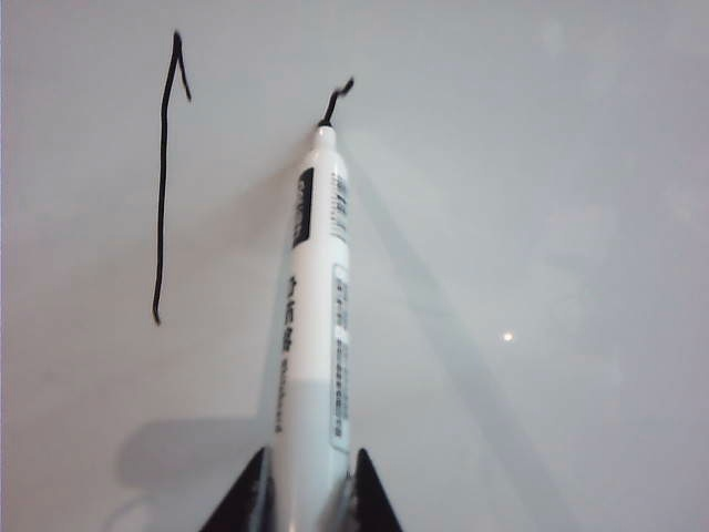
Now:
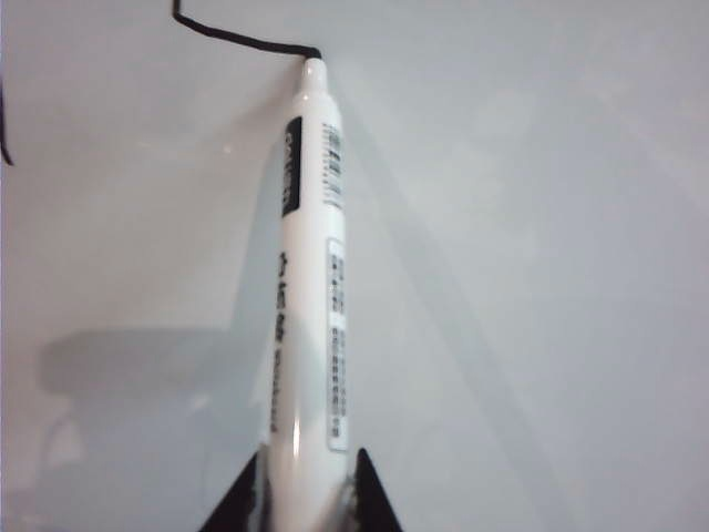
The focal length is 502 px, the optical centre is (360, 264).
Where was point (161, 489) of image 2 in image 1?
out of view
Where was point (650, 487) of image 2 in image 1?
out of view
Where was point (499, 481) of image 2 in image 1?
out of view
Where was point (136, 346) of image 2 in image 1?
hidden
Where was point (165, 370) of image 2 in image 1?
hidden
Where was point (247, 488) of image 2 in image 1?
on the gripper
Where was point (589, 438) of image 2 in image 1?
out of view
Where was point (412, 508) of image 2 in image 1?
out of view
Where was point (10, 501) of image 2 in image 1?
out of view
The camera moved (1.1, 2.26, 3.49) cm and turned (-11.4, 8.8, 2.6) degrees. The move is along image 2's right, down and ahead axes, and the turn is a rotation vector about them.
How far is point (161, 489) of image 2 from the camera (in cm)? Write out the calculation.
Same point in image 1: out of view, so can't triangulate
Depth by eye ≈ 27.2 cm
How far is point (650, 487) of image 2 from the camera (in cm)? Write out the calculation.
Same point in image 1: out of view, so can't triangulate
Depth by eye ≈ 23.4 cm
